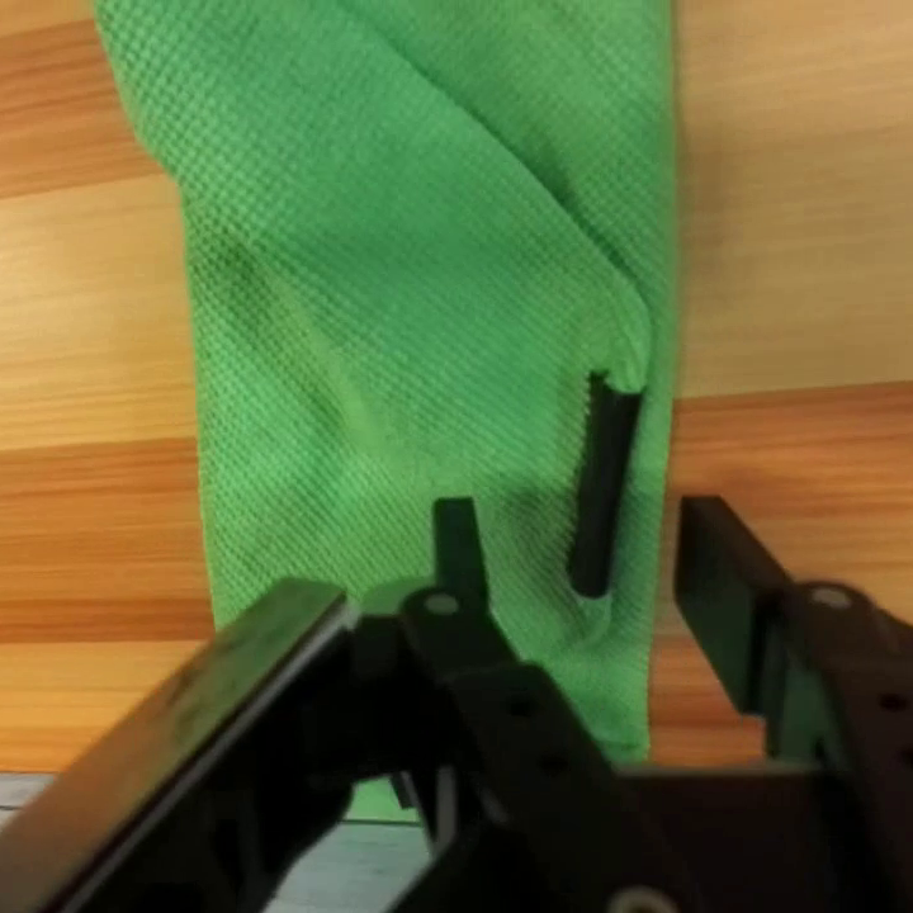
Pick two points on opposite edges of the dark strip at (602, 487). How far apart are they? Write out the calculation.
Real span ~ 4.6 cm
Edges: (589, 598), (615, 389)
Span in pixels = sqrt((615 - 589)**2 + (598 - 389)**2) = 211 px
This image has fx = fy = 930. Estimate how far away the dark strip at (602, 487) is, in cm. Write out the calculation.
Depth = focal length * real span / span in pixels = 930 * 4.6 / 211 = 20.3 cm
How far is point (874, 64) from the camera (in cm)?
16.5
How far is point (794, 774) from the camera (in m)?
0.095
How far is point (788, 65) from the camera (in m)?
0.168
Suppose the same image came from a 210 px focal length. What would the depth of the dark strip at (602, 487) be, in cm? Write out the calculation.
Depth = focal length * real span / span in pixels = 210 * 4.6 / 211 = 4.6 cm
